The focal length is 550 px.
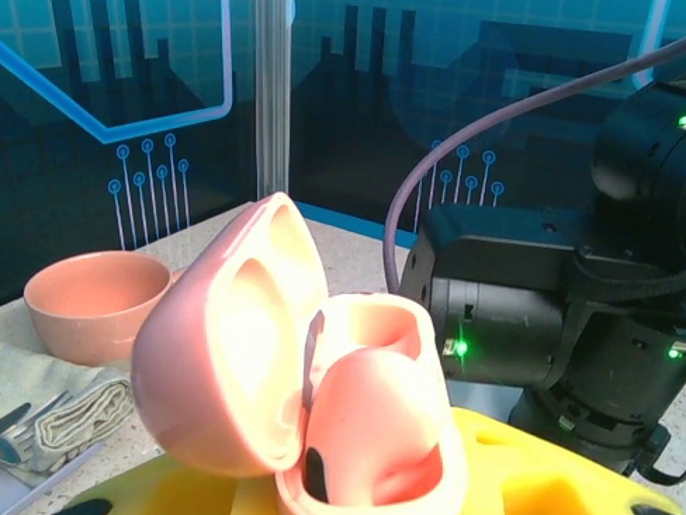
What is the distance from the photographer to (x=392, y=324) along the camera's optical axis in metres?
0.102

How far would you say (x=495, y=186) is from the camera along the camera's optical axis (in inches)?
28.44

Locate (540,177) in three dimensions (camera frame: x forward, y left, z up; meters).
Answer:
(0.688, -0.253, 0.102)

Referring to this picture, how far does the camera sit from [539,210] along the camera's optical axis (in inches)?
8.94

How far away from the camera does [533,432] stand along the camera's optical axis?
25.1cm

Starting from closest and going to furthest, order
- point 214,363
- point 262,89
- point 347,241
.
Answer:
point 214,363 < point 347,241 < point 262,89

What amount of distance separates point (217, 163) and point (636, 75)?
560 mm

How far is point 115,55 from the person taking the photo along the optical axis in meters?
0.621

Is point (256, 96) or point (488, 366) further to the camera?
point (256, 96)

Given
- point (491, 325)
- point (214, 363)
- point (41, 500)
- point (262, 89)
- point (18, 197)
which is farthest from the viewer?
point (262, 89)

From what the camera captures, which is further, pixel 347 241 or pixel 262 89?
pixel 262 89

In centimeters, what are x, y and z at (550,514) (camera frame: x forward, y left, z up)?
(6.8, -2.6, -3.2)

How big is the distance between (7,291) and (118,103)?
0.242 metres

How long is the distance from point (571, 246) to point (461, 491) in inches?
6.05

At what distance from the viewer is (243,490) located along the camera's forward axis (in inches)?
2.63

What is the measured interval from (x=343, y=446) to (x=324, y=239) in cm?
69.9

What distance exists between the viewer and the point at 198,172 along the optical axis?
30.67 inches

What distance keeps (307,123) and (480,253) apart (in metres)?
0.692

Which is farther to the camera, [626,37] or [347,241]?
[347,241]

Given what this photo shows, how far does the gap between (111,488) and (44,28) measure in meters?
0.607

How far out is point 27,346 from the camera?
0.515m

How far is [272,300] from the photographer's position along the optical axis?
7.6 cm

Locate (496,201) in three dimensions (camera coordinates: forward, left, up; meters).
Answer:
(0.729, -0.208, 0.075)
